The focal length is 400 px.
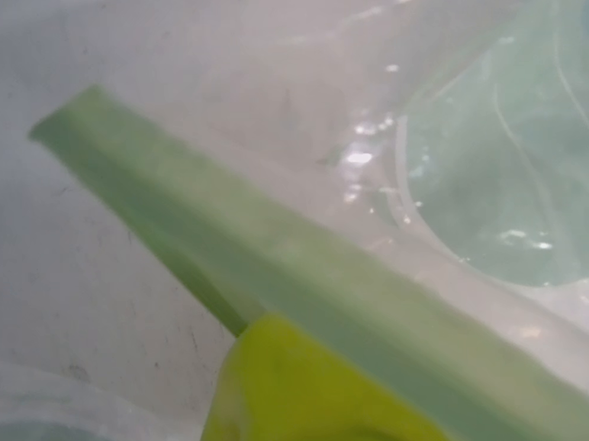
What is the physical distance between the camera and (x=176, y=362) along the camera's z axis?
125 mm

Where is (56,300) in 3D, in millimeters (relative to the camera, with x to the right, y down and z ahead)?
(-70, 22, 120)

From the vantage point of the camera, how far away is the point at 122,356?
0.124 meters

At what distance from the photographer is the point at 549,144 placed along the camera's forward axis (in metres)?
0.109

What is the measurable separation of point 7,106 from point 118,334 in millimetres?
68

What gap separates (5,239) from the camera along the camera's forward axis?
4.58 inches

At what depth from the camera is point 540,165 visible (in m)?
0.109

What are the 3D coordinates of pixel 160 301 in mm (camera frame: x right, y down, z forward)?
(-40, 23, 122)

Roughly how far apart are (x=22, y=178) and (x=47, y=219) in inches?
0.49

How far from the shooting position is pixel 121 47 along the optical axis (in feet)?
0.377

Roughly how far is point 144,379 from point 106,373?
0.44 inches

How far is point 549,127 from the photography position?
0.109 m

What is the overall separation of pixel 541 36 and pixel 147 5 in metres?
0.111

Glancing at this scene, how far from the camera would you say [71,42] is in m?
0.114

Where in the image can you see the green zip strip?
[333,262]
